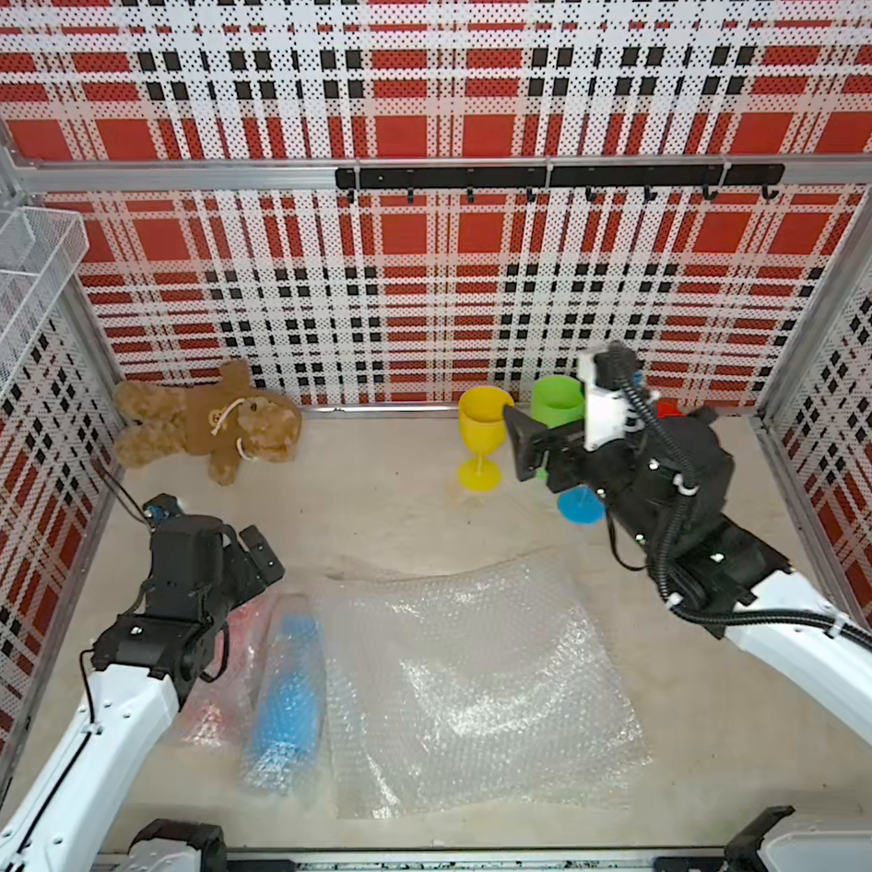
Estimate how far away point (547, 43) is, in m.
0.808
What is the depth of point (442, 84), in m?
0.842
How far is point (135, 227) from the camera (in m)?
0.988
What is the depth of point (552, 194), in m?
0.966
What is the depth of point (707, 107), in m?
0.866
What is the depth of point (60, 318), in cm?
105.7
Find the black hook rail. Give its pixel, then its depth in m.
(590, 177), 0.901 m
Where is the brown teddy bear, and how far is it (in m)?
(227, 422), 1.115 m
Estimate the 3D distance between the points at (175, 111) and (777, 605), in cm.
88.4
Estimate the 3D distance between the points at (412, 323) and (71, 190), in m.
0.532
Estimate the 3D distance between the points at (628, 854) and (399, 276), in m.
0.857
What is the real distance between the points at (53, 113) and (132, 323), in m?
0.334
